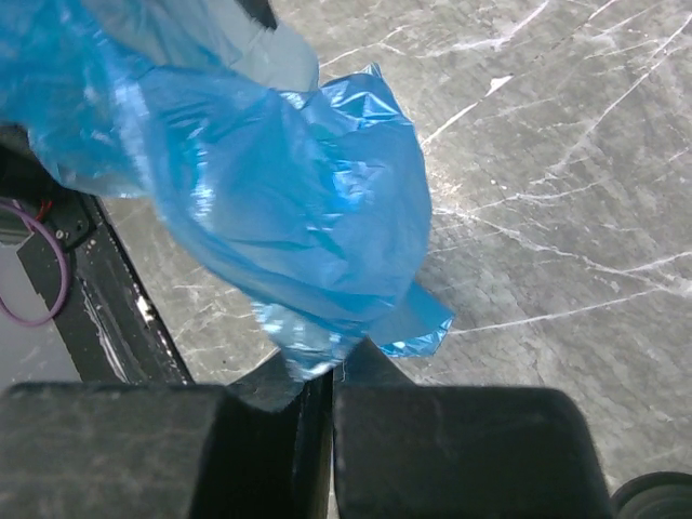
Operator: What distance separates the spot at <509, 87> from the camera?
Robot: Around 15.0 inches.
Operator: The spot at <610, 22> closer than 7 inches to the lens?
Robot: Nope.
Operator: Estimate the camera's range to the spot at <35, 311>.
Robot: Estimated at 20.1 inches.
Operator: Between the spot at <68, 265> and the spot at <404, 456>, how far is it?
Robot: Just about 22.9 inches.
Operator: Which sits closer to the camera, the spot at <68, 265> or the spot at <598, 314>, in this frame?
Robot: The spot at <598, 314> is the nearer one.
